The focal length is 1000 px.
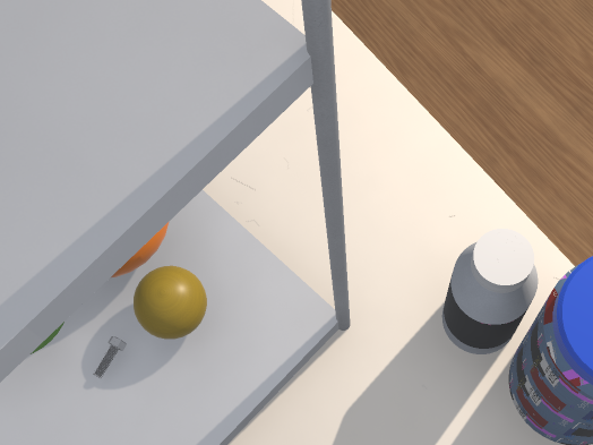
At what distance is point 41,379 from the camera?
59.2cm

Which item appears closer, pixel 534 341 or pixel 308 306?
pixel 534 341

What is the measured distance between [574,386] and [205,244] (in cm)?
24.9

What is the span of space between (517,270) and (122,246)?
25.8 centimetres

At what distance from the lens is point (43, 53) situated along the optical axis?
1.019ft

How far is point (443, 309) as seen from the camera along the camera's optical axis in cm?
60.7

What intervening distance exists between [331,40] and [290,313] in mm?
319

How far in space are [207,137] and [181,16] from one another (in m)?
0.04

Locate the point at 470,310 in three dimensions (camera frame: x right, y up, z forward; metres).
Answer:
(0.092, -0.047, 0.526)

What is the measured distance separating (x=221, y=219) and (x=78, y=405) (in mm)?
141

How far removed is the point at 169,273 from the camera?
1.868 feet

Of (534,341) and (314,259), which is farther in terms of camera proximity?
(314,259)

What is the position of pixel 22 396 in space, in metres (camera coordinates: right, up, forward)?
(-0.163, -0.103, 0.589)

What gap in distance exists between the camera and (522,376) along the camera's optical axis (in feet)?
1.76

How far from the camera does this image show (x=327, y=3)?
0.912 feet

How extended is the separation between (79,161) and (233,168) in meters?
0.36

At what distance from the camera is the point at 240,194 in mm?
645

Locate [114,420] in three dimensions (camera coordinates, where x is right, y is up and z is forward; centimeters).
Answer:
(-10.6, -11.6, 58.1)

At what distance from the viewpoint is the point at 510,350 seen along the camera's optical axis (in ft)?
1.96

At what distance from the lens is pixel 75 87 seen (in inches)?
12.02
